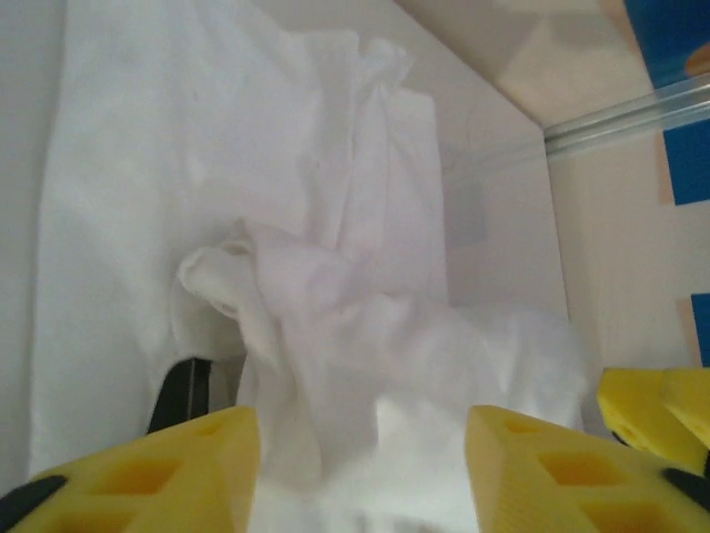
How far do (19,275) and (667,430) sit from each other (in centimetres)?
25.7

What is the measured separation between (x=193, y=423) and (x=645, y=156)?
0.64 m

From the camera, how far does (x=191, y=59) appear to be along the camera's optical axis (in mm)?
175

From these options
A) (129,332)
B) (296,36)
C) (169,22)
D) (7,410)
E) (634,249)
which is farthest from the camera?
(634,249)

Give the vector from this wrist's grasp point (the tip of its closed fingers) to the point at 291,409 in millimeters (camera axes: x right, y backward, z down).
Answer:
(-21, -38, 8)

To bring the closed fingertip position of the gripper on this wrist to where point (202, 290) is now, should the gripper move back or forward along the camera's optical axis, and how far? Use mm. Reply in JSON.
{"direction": "forward", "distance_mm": 40}

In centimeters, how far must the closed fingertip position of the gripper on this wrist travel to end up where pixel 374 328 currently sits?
6.2

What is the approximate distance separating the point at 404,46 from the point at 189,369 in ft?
0.90

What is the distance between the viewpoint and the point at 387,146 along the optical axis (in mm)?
280

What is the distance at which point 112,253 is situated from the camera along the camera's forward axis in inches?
5.63

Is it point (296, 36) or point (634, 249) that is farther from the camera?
point (634, 249)

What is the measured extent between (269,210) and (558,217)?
0.53m

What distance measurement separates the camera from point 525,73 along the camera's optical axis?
0.45 metres

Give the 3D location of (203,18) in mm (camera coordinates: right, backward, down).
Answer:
(-64, -182, -104)

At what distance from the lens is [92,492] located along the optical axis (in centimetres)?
6.1

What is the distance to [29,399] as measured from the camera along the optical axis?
0.12 m

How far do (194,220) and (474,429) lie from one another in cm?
12.8

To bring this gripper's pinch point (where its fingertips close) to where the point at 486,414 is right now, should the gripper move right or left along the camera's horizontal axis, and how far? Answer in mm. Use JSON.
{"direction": "right", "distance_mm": 24}

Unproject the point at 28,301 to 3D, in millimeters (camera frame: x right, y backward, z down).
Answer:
(-94, -123, 10)

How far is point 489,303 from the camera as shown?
36.8 centimetres

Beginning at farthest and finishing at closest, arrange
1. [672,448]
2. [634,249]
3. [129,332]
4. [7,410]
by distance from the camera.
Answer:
1. [634,249]
2. [672,448]
3. [129,332]
4. [7,410]

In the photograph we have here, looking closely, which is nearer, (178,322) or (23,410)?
(23,410)

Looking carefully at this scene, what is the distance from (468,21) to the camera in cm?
35.4

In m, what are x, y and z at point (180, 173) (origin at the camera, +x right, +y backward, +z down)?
(-0.067, -0.165, -0.035)

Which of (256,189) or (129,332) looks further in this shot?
(256,189)

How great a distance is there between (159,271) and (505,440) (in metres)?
0.13

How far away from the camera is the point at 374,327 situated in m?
0.15
